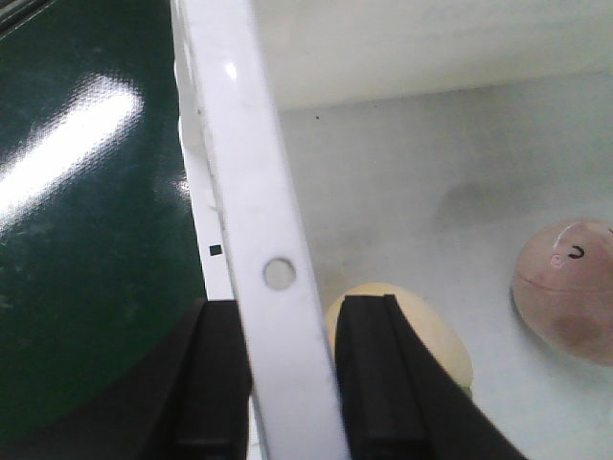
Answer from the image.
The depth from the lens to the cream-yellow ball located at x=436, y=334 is 0.25 m.
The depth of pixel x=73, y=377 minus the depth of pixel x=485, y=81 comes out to -0.08 m.
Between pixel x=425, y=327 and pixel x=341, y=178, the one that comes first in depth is pixel x=425, y=327.
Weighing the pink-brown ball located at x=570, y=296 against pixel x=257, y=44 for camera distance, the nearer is pixel x=257, y=44.
